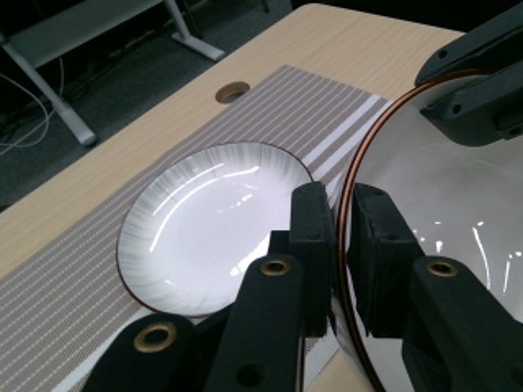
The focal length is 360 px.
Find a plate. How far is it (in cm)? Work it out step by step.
Position in the image: (205, 216)
Opposite edges: (143, 304), (264, 144)
Size in pixels = √((264 − 143)² + (304 − 144)²) = 201 px
Physical size ≈ 18.0 cm
Distance from the camera = focal length × physical size / size in pixels = 360 × 18.0 / 201 = 32.2 cm
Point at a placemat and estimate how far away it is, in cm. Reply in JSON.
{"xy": [53, 314], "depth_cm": 31.6}
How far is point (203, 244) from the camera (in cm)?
32.5
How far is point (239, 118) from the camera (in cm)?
44.4
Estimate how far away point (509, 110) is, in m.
0.100
